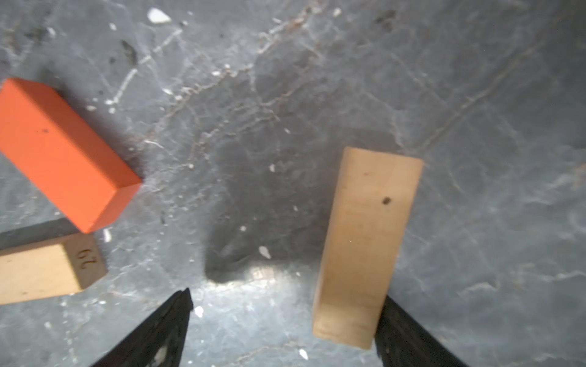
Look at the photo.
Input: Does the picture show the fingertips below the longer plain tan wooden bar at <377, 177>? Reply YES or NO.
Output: YES
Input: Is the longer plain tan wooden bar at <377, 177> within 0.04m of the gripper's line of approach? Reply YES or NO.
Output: NO
